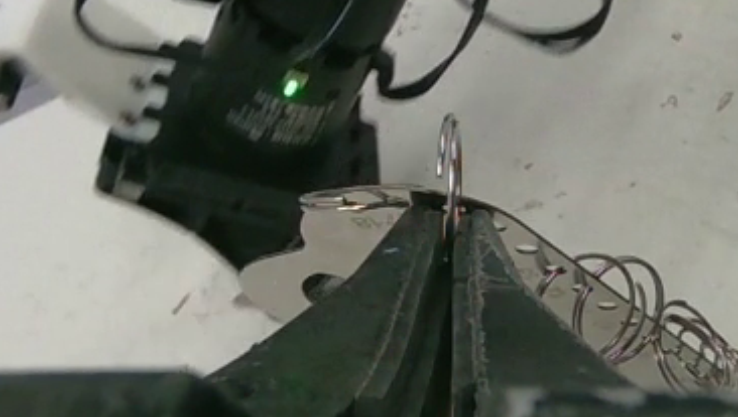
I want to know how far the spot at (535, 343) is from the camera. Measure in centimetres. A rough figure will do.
9cm
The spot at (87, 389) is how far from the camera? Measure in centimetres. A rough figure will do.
4cm
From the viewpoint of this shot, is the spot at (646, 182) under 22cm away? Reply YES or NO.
NO
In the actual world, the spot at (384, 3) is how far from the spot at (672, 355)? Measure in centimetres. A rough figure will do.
15cm
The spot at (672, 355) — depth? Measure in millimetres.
167mm
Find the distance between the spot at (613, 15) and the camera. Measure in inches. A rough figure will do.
16in
